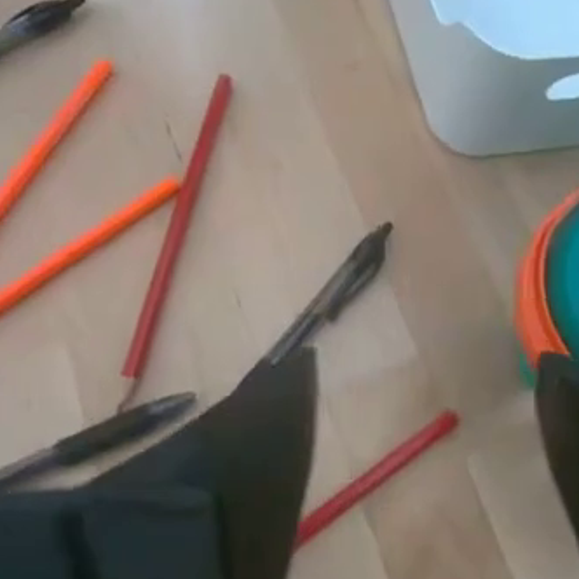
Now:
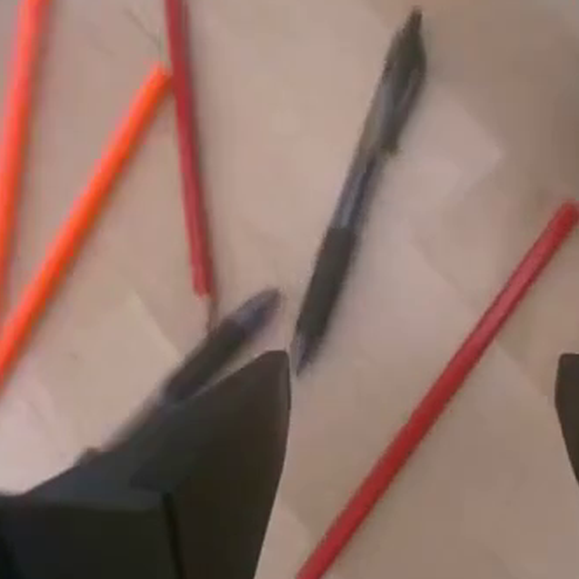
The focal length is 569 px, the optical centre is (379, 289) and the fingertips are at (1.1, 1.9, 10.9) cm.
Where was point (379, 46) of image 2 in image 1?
[353, 237]
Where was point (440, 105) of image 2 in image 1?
[381, 299]
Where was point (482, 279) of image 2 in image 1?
[364, 448]
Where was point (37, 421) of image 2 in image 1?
out of view
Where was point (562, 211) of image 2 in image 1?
[444, 416]
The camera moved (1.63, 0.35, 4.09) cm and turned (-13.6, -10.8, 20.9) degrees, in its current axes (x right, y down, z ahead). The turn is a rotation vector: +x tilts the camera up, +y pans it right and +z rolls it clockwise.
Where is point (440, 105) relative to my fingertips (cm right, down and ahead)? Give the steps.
Same point in image 1: (381, 299)
Lens distortion: small
With the camera's turn undone = (381, 299) rotated by (13.6, 10.8, -20.9) degrees = (467, 142)
Shift in y = 142 - 105 = 37 px
Pixels from centre = 142 - 289 = -147 px
Depth = (focal length * move down - pixels from centre * move ahead) / shift = (569 * 0.35 - (-147) * 4.09) / 37 = (199.15 - (-601.23)) / 37 = 800.38 / 37 = 21.6 cm
Right of the camera = (x - centre x) * depth / focal length = (440 - 379) * 21.6 / 569 = 2.3 cm
Down from the camera = (y - centre y) * depth / focal length = (105 - 289) * 21.6 / 569 = -7.0 cm
From the fingertips = (right, down, depth) - fingertips = (2.3, -7.0, 21.6) - (1.1, 1.9, 10.9) = (1.2, -8.9, 10.7) cm
Between the fingers? no
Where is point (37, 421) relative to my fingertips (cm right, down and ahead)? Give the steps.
Same point in image 1: out of view, so can't triangulate
Depth by eye ~ 21.0 cm
Right of the camera ~ -12.8 cm
Down from the camera ~ 4.9 cm
From the fingertips = (right, down, depth) - fingertips = (-12.8, 4.9, 21.0) - (1.1, 1.9, 10.9) = (-13.9, 3.0, 10.1) cm
Between the fingers? no
